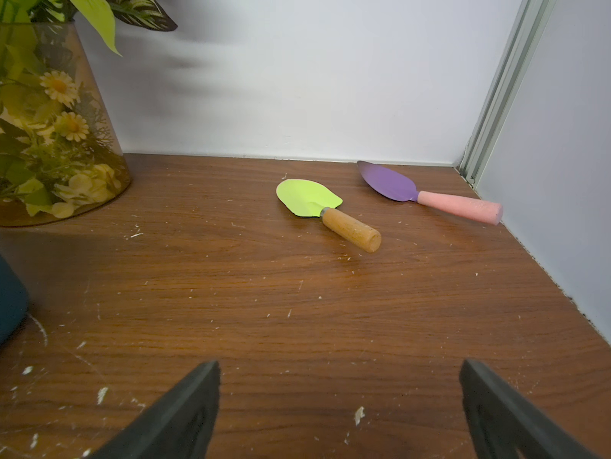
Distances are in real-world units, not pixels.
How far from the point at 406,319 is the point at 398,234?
0.12m

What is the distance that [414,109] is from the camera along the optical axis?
16.84 inches

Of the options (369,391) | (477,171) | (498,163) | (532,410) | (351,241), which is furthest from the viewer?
(477,171)

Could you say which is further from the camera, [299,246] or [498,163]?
[498,163]

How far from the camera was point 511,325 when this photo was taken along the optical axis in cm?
21.8

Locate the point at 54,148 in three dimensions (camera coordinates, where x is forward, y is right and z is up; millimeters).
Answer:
(293, -265, 80)

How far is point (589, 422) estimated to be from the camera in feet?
0.53

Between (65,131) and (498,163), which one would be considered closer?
(65,131)

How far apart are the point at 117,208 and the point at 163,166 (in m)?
0.12

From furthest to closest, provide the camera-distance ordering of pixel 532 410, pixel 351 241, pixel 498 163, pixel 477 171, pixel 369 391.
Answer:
pixel 477 171, pixel 498 163, pixel 351 241, pixel 369 391, pixel 532 410

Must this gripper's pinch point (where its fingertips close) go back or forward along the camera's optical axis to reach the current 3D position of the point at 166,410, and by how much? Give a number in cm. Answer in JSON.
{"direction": "back", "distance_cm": 2.2}

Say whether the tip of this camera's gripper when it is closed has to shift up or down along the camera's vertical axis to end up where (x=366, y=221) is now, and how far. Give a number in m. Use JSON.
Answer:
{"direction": "up", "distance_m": 0.060}

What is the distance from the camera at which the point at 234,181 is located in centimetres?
42.6

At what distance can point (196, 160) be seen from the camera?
1.585ft

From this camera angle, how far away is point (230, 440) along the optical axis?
0.521 feet

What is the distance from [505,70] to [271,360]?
50.7 centimetres

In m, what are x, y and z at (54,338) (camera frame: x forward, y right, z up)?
(0.211, -0.190, -0.077)

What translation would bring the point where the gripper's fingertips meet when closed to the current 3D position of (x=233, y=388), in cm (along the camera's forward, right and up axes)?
(8.6, -5.6, -5.1)

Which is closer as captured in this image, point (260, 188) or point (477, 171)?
point (260, 188)

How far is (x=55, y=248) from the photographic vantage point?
0.968 feet

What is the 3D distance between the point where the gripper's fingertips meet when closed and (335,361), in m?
0.11

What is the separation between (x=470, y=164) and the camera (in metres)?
0.46

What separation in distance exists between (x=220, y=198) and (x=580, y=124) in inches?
18.35

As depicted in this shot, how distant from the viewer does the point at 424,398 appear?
17.3cm

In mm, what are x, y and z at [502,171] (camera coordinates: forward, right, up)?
(411, 334, 92)

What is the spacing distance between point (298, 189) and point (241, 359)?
0.799 ft

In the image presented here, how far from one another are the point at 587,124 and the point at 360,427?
1.279 ft
